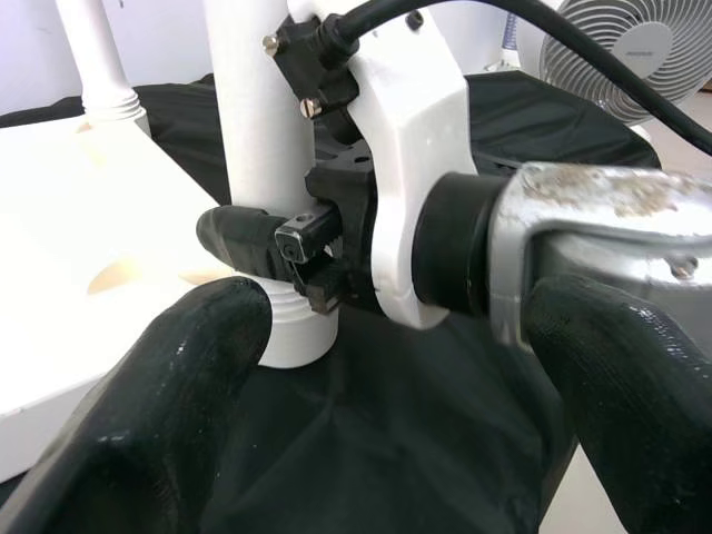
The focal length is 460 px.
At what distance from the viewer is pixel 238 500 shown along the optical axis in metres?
0.188

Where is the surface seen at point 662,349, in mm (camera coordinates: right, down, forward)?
(44, 12, 65)

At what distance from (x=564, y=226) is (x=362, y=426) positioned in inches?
5.65

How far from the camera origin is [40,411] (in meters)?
0.181

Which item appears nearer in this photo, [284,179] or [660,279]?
[660,279]

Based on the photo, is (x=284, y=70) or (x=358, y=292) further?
(x=358, y=292)

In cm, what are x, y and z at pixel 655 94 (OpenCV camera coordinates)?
(9.5, -5.5, 14.5)

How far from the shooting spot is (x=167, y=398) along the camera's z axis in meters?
0.061

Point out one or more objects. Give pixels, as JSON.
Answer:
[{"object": "white fan", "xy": [629, 55]}]

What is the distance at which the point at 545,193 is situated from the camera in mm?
121

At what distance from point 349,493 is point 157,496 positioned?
151mm

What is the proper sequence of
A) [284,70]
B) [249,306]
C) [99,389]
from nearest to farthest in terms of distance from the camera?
[99,389] < [249,306] < [284,70]

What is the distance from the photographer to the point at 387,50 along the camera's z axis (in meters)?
0.119

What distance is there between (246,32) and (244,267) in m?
0.087

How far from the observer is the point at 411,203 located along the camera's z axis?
13.2 centimetres

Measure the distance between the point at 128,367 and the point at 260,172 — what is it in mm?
127

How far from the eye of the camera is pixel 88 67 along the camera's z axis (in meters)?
0.365

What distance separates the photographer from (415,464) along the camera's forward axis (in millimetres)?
204
